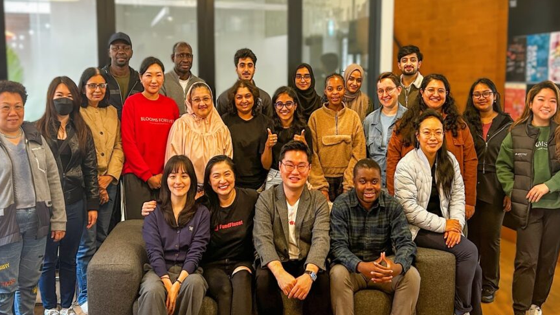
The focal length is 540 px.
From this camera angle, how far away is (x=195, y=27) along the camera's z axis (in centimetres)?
518

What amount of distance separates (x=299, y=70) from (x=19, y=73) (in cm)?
260

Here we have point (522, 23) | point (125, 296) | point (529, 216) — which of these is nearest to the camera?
point (125, 296)

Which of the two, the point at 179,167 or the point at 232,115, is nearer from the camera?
the point at 179,167

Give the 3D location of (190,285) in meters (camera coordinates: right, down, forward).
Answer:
(-0.46, 0.66, 2.80)

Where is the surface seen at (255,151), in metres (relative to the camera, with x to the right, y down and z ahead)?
(-0.16, -0.04, 3.56)

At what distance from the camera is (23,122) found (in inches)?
110

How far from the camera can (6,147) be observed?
2.68 meters

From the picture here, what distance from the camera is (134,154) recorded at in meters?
3.45

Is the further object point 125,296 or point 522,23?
point 522,23

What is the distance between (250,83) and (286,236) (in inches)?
44.2

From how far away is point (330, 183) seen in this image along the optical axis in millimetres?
3629

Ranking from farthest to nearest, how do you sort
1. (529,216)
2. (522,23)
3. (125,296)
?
(522,23)
(529,216)
(125,296)

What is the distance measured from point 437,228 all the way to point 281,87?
132 cm

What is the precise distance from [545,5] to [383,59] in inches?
58.0

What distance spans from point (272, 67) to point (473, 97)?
228cm

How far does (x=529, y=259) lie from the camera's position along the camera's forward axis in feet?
10.7

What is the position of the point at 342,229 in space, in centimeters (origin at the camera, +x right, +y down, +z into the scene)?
(35, 40, 303)

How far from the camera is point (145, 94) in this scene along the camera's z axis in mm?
3530

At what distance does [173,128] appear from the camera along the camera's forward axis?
343cm

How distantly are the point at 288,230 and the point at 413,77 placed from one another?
155 centimetres

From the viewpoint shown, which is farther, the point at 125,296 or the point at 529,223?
the point at 529,223

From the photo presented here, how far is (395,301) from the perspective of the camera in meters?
2.93
